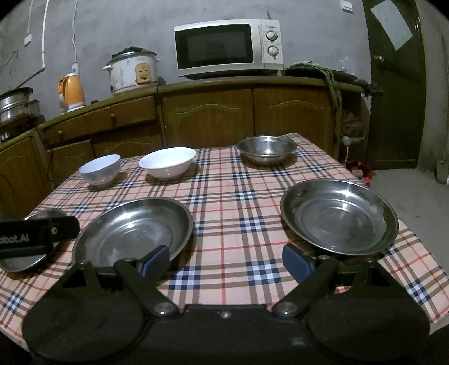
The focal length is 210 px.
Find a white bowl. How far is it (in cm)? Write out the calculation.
Pixel: (159, 169)
Endpoints: (143, 168), (193, 158)
Apparent size = √((193 - 143)² + (168 - 158)²) = 51 px
Physical size ≈ 12.4 cm
Depth = focal length · physical size / apparent size = 210 · 12.4 / 51 = 51.1 cm
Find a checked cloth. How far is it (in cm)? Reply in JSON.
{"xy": [231, 260], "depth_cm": 28.0}
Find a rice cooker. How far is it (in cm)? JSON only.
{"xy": [131, 69], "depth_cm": 81.9}
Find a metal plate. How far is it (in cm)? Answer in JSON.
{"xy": [342, 217], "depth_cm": 33.3}
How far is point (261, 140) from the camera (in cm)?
62.8
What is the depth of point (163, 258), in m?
0.12
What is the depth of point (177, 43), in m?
0.71
